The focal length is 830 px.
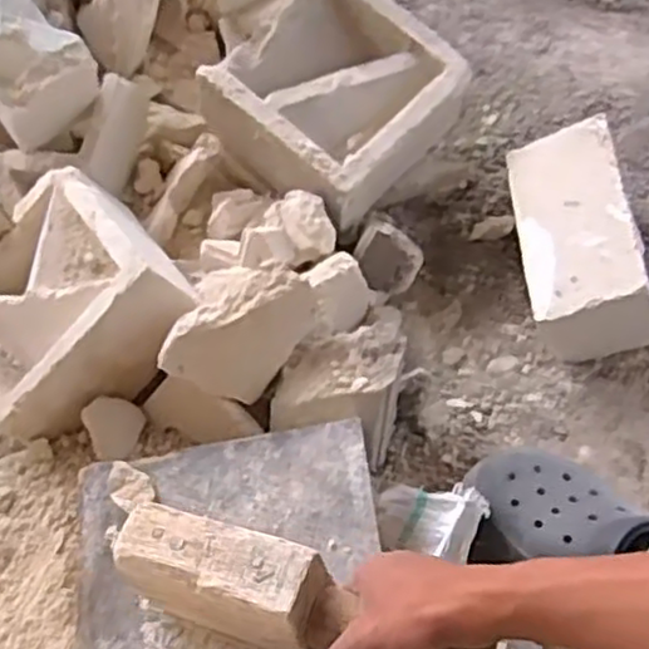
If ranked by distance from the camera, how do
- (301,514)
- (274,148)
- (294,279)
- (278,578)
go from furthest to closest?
(274,148) → (294,279) → (301,514) → (278,578)

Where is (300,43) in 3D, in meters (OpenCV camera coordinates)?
(-0.026, -0.283, 0.892)

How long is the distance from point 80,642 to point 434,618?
0.31m

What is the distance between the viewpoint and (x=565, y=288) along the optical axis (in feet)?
2.50

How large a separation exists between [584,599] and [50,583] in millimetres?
435

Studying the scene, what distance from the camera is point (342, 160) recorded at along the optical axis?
2.733 feet

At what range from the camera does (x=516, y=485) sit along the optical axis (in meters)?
0.67

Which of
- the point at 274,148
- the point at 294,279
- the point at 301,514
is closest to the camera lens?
the point at 301,514

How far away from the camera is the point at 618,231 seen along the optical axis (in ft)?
2.50

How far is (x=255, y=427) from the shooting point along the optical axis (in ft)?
2.41

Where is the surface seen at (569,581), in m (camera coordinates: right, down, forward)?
(0.127, 0.134, 0.423)

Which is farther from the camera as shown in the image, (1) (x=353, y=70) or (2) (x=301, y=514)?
(1) (x=353, y=70)

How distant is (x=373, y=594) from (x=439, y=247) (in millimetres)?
489

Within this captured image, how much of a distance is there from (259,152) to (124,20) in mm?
256

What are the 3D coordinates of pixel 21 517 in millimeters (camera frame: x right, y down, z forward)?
(-265, 169, 704)

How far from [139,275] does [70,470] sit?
0.19 metres

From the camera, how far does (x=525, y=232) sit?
0.82m

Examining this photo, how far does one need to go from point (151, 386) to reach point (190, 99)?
0.40 m

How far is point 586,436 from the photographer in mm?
770

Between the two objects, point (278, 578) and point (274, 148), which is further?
point (274, 148)

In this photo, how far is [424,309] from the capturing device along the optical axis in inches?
34.21

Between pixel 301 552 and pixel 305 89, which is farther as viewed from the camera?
pixel 305 89

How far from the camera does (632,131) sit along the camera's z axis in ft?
3.15
